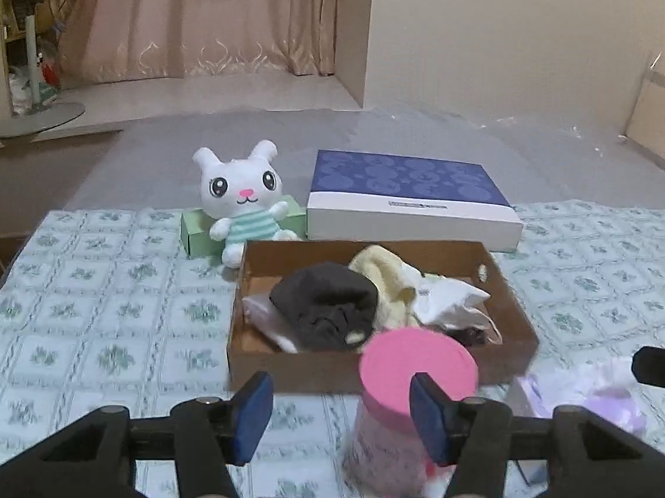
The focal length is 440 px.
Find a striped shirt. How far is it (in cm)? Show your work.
Location: (256, 224)
Edges: (229, 229), (276, 222)
Size in pixels = sqrt((276 - 229)^2 + (229 - 222)^2) = 48 px
Actual size: about 6.9 cm
Distance from the camera = focal length * actual size / size in pixels = 440 * 6.9 / 48 = 63.2 cm
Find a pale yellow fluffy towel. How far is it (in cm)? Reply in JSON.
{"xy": [393, 277], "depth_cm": 50.1}
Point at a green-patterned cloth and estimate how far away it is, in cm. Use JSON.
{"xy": [103, 312], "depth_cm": 52.4}
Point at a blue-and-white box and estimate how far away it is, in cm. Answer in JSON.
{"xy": [364, 195], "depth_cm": 72.3}
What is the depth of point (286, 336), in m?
0.485
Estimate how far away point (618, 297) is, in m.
0.626
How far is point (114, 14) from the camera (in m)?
1.635
